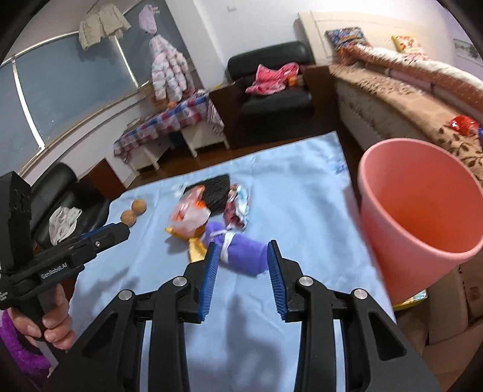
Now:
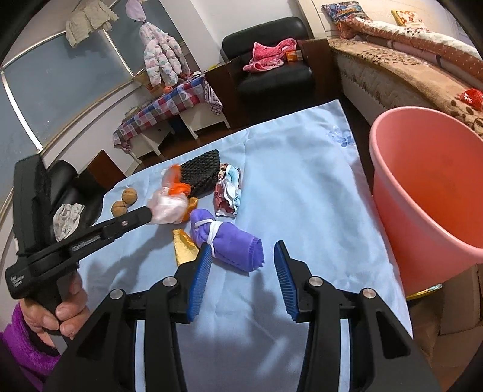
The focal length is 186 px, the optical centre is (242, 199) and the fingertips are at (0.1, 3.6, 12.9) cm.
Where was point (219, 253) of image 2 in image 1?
[232, 259]
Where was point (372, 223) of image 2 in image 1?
[358, 237]
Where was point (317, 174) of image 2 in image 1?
[314, 198]
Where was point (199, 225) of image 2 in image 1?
[214, 235]
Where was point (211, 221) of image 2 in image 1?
[225, 232]
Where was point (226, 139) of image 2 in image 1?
[234, 162]
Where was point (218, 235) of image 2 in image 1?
[232, 243]
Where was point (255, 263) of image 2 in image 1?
[264, 267]
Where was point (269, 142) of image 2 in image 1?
[273, 167]
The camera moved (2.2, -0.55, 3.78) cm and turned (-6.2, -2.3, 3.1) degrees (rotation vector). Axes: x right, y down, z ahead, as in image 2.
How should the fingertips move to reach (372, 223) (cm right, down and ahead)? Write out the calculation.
Same point in image 1: (358, 237)
Lens distortion: large, but it mostly cancels out here
Without the rotation = (358, 237) rotated by (6.2, 2.3, -3.1) degrees = (368, 211)
Parallax in y = 211 - 223 = -12 px
Pixels from centre = 211 - 199 = 12 px
Depth = (focal length * move down - pixels from centre * move ahead) / parallax = (186 * (-0.55) - 12 * 3.78) / (-12) = (-102.3 - 45.36) / (-12) = -147.66 / (-12) = 12.3 cm
Right of the camera ~ 10.5 cm
Down from the camera ~ 2.0 cm
Offset = (right, down, depth) - fingertips = (10.5, 2.0, 12.3) - (0.1, 3.6, 12.9) = (10.4, -1.6, -0.6) cm
Is that point where the fingertips would close? no
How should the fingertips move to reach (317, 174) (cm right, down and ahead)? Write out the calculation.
Same point in image 1: (314, 198)
Lens distortion: small
Without the rotation = (314, 198) rotated by (6.2, 2.3, -3.1) degrees = (323, 173)
Parallax in x = 323 - 317 = 6 px, too small to triangulate
Estimated depth ~ 19.8 cm
Right of the camera ~ 8.5 cm
Down from the camera ~ -2.8 cm
Offset = (right, down, depth) - fingertips = (8.5, -2.8, 19.8) - (0.1, 3.6, 12.9) = (8.4, -6.4, 6.9) cm
Is that point where the fingertips would close? no
